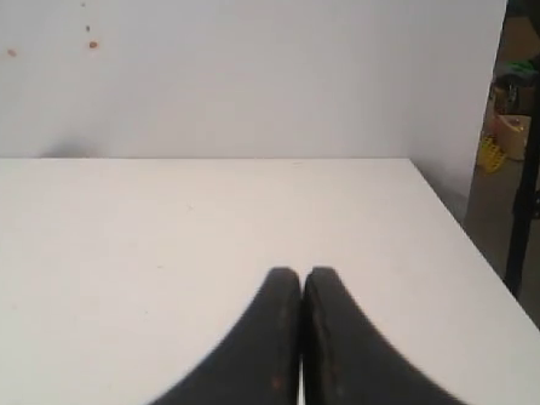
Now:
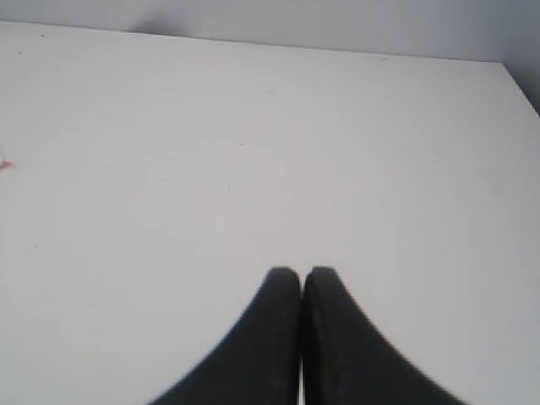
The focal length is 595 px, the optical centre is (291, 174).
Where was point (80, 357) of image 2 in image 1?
out of view
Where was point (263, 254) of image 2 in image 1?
hidden
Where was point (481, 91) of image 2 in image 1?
[390, 188]
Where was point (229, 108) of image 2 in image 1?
[144, 230]
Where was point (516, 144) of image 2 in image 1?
[426, 240]
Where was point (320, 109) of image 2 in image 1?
[236, 222]
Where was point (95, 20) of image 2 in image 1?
[3, 149]
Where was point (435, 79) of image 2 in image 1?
[346, 180]
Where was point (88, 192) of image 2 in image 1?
out of view
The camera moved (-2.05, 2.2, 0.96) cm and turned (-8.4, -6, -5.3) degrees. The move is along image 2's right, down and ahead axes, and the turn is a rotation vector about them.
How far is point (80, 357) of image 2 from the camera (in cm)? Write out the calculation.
In image 1: out of view, so can't triangulate
Depth: about 32.6 cm
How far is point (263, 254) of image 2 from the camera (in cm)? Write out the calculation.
In image 1: hidden, so can't triangulate
Depth: about 40.8 cm
